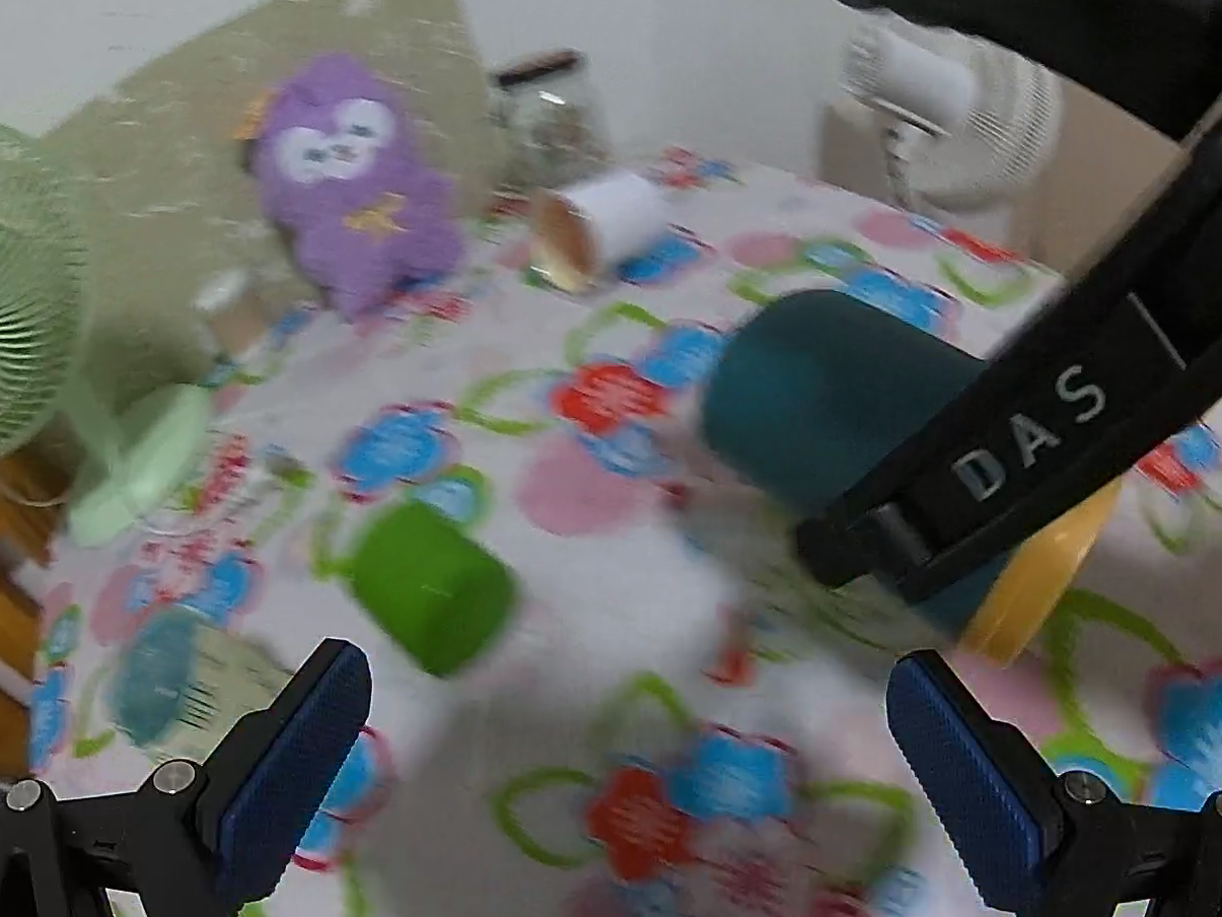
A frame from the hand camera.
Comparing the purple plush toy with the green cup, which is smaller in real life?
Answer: the green cup
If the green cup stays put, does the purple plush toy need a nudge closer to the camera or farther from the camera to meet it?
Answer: closer
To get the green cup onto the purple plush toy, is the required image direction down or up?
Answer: up
